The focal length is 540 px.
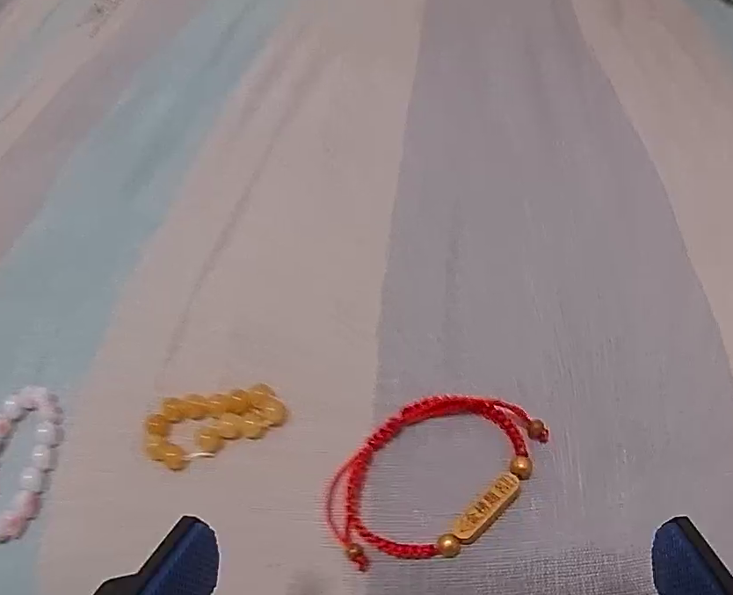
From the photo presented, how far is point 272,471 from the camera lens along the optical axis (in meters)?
0.194

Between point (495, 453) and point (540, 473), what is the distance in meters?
0.018

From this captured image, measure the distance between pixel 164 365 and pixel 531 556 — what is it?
6.93 inches

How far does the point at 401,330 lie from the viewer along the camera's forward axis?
0.224 m

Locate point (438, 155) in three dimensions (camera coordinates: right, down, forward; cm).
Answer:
(3.9, -8.3, 30.4)

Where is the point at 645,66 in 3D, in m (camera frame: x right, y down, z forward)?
(0.207, -0.189, 0.355)

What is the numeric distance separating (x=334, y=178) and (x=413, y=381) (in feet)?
0.471

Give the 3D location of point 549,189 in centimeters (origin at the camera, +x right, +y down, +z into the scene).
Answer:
(9.4, -5.9, 26.9)

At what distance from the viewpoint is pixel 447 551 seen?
0.527 feet

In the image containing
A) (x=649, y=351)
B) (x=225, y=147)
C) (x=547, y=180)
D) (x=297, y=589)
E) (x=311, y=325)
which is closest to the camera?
(x=297, y=589)

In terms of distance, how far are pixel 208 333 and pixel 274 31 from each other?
36.6 centimetres

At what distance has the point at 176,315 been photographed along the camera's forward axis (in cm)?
25.6

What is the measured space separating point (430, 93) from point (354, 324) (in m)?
0.202

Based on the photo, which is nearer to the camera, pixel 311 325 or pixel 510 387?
pixel 510 387

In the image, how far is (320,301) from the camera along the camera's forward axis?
24.3 centimetres

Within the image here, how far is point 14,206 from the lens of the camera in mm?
384

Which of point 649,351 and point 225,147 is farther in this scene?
point 225,147

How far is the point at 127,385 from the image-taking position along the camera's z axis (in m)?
0.234

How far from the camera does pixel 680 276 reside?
0.218m

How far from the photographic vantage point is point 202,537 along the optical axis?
105 millimetres

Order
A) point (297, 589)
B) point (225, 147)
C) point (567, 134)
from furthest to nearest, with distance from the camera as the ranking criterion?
point (225, 147) → point (567, 134) → point (297, 589)

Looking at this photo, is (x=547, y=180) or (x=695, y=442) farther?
(x=547, y=180)

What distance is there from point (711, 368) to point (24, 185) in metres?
0.511
